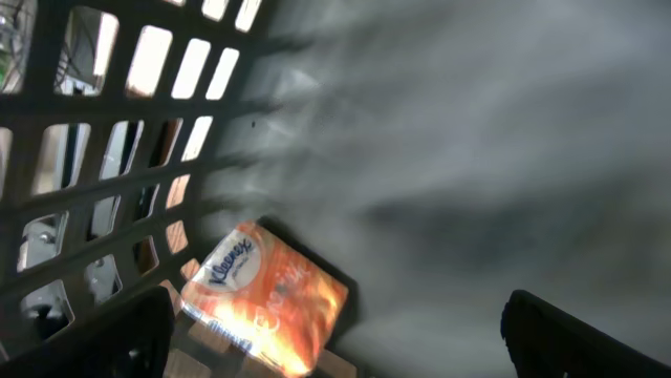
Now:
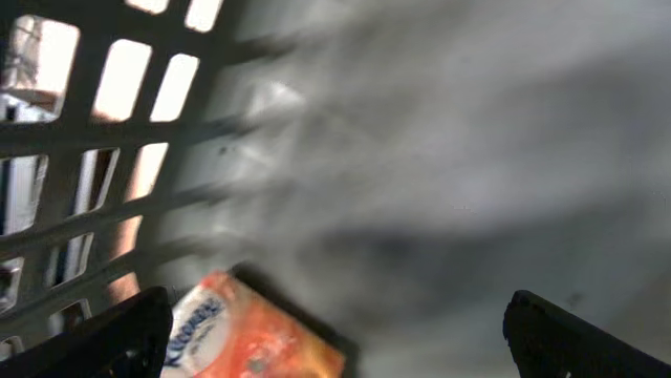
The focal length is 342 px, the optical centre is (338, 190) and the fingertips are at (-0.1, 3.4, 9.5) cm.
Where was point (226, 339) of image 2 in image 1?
[258, 268]
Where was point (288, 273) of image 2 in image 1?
[303, 225]
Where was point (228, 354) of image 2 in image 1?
[260, 278]
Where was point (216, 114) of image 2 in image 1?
[250, 95]
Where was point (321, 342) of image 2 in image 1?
[329, 277]
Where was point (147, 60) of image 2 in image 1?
[207, 53]
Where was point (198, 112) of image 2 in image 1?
[237, 93]
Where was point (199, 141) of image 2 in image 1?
[236, 116]
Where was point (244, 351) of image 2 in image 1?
[272, 277]
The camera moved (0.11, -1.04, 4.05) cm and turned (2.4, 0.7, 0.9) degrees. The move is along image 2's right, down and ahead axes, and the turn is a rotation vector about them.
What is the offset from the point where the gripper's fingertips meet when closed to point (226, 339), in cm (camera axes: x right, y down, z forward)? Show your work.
Match in image 1: (258, 268)
Lens distortion: small
With the camera's turn undone = (258, 268) rotated by (-2.4, -0.7, -0.9) degrees = (254, 285)
Disparity in y = 285 - 339 = -54 px
Pixels from centre = 285 - 190 = 95 px
Depth = (focal length * move down - pixels from centre * move ahead) / disparity = (342 * (-1.04) - 95 * 4.05) / (-54) = (-355.68 - 384.75) / (-54) = -740.43 / (-54) = 13.7 cm
Right of the camera = (x - centre x) * depth / focal length = (226 - 338) * 13.7 / 342 = -4.5 cm
Down from the camera = (y - centre y) * depth / focal length = (339 - 190) * 13.7 / 342 = 6.0 cm
From the fingertips = (right, down, depth) - fingertips = (-4.5, 6.0, 13.7) - (-0.1, 3.4, 9.5) = (-4.4, 2.6, 4.2) cm
If I closed now, would that point be between the fingertips? no
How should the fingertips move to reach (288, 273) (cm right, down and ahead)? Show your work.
Match in image 1: (303, 225)
Lens distortion: small
With the camera's turn undone = (303, 225) rotated by (-2.4, -0.7, -0.9) degrees = (299, 240)
Disparity in y = 240 - 273 = -33 px
Pixels from centre = 240 - 190 = 50 px
Depth = (focal length * move down - pixels from centre * move ahead) / disparity = (342 * (-1.04) - 50 * 4.05) / (-33) = (-355.68 - 202.5) / (-33) = -558.18 / (-33) = 16.9 cm
Right of the camera = (x - centre x) * depth / focal length = (288 - 338) * 16.9 / 342 = -2.5 cm
Down from the camera = (y - centre y) * depth / focal length = (273 - 190) * 16.9 / 342 = 4.1 cm
From the fingertips = (right, down, depth) - fingertips = (-2.5, 4.1, 16.9) - (-0.1, 3.4, 9.5) = (-2.4, 0.7, 7.4) cm
If I closed now, would that point be between the fingertips? no
